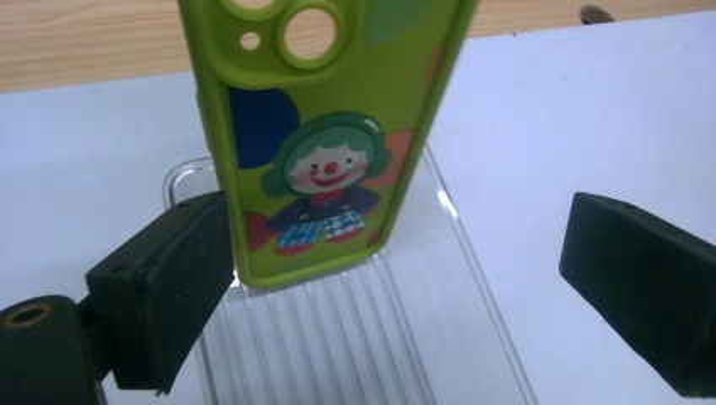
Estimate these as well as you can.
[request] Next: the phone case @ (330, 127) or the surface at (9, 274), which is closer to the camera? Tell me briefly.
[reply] The phone case @ (330, 127) is closer.
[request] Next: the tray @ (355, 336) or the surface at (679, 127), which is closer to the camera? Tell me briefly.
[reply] The tray @ (355, 336) is closer.
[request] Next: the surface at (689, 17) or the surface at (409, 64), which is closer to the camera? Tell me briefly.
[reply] The surface at (409, 64) is closer.
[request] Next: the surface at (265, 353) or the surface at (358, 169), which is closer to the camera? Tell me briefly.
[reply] The surface at (358, 169) is closer.
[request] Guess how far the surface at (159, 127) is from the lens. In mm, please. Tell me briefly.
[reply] That's 205 millimetres.
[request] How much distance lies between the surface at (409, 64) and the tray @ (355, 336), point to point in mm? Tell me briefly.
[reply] Close to 137 millimetres.
